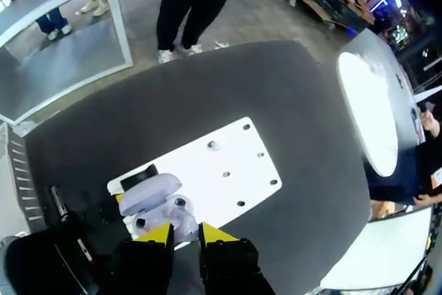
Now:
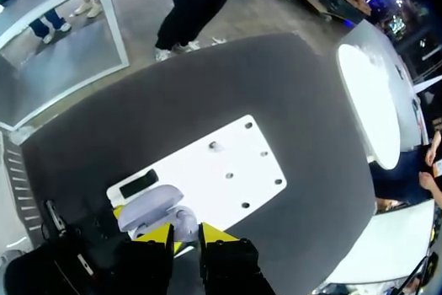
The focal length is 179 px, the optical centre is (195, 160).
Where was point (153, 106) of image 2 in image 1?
[156, 105]
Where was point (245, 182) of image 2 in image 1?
[241, 181]
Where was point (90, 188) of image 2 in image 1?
[90, 182]
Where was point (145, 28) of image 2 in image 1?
[150, 29]
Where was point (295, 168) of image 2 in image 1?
[290, 171]
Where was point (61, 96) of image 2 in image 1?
[63, 93]
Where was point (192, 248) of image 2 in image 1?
[189, 243]
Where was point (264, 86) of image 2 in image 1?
[263, 90]
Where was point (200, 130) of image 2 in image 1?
[199, 130]
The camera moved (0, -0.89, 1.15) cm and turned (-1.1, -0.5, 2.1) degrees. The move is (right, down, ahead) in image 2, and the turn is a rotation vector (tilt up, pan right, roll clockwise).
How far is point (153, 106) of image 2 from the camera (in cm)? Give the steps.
Match in image 1: (156, 105)
Lens distortion: small
Corrected for the turn = (156, 105) rotated by (1.1, 0.5, -2.1) degrees = (155, 103)
Shift in y = 103 - 106 = -3 px, too small to triangulate
Depth ≈ 30.3 cm
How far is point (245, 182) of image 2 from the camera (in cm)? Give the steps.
Match in image 1: (241, 181)
Lens distortion: small
Corrected for the turn = (241, 181) rotated by (1.1, 0.5, -2.1) degrees = (243, 176)
Shift in y = 176 - 182 = -6 px, too small to triangulate
Depth ≈ 29.7 cm
